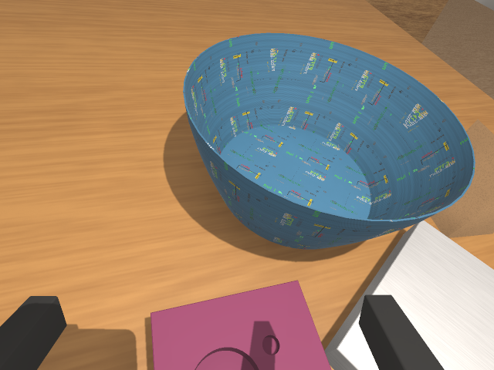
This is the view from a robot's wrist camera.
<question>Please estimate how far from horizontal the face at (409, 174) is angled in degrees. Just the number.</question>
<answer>71</answer>
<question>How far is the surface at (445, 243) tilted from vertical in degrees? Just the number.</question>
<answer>90</answer>
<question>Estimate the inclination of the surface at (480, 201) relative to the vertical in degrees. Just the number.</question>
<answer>0</answer>
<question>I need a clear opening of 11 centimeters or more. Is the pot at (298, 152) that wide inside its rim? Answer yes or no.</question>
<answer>yes</answer>
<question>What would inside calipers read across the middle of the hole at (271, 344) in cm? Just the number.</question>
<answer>1</answer>
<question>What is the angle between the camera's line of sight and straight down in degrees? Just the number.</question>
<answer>40</answer>
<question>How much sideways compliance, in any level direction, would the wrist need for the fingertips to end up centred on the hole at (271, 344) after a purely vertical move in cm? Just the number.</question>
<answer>4</answer>
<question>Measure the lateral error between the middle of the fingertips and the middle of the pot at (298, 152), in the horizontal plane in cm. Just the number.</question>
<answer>19</answer>
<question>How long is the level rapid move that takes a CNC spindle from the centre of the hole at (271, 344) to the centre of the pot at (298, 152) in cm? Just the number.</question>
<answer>17</answer>
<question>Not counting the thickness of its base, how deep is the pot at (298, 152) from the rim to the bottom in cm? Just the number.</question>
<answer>10</answer>
